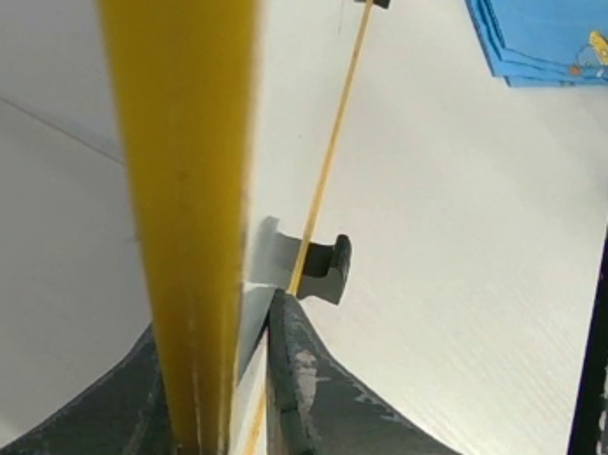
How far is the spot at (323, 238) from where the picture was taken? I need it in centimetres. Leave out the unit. 30.9
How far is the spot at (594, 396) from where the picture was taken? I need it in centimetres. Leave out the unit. 41.9
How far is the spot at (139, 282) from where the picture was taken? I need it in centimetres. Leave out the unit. 24.4
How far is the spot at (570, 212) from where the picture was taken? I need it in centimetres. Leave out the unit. 45.8
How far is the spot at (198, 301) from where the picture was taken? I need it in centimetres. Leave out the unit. 7.3
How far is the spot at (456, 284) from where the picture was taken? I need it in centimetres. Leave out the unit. 36.1
